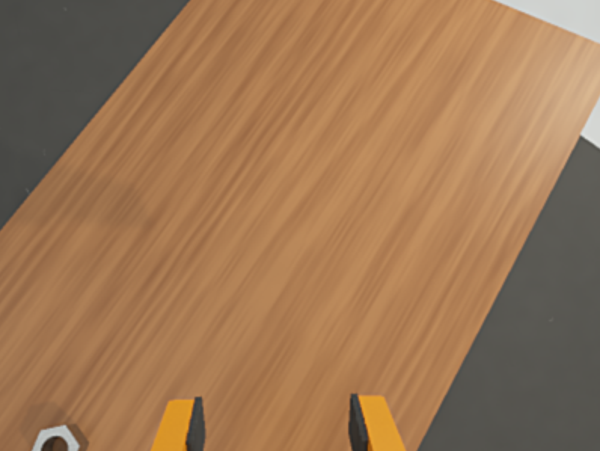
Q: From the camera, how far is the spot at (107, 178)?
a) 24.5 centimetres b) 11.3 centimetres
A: a) 24.5 centimetres
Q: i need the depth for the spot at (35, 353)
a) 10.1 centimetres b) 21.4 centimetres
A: b) 21.4 centimetres
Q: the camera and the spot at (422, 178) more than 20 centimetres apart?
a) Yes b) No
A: a) Yes
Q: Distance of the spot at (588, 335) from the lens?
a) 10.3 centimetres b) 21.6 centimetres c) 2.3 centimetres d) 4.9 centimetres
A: b) 21.6 centimetres
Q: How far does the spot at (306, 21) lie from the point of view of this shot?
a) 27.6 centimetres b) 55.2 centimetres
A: a) 27.6 centimetres
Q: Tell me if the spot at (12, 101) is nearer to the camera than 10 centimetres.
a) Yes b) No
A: b) No
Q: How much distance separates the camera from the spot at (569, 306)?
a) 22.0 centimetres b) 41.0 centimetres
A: a) 22.0 centimetres
